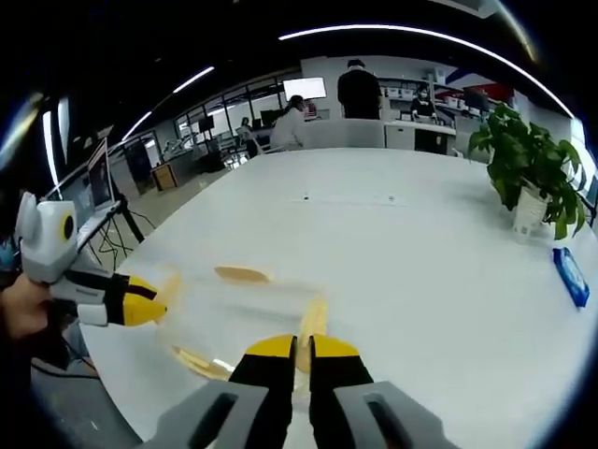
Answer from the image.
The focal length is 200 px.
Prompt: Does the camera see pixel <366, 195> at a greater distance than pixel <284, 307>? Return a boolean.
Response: True

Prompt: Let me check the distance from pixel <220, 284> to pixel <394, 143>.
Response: About 2.581 metres

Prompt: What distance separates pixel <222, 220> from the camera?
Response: About 0.473 metres

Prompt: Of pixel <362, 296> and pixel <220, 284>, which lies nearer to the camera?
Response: Pixel <362, 296>

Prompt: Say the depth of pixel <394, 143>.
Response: About 2.085 metres

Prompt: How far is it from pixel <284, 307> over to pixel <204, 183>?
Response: About 3.623 metres

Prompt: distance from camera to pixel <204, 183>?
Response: About 3.214 metres

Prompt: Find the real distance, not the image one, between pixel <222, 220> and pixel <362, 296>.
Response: About 0.385 metres

